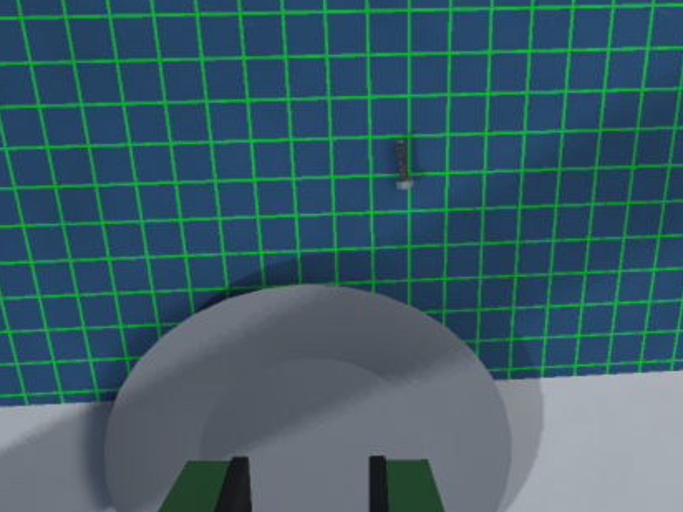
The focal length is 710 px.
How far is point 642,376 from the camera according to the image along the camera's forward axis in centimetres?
34.1

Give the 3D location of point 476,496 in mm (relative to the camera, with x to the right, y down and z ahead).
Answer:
(68, 121, 347)

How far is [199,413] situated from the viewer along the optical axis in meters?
0.334

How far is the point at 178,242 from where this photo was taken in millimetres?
310

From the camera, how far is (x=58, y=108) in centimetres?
29.0

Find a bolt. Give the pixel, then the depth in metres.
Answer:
[403, 166], 0.296 metres

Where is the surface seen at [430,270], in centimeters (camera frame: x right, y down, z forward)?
(4.0, 0.7, 31.8)

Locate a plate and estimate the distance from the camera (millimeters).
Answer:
[310,429], 341 millimeters

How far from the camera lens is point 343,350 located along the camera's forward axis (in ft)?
1.059

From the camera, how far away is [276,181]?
0.990ft

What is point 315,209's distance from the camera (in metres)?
0.306

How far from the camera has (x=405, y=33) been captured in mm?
282
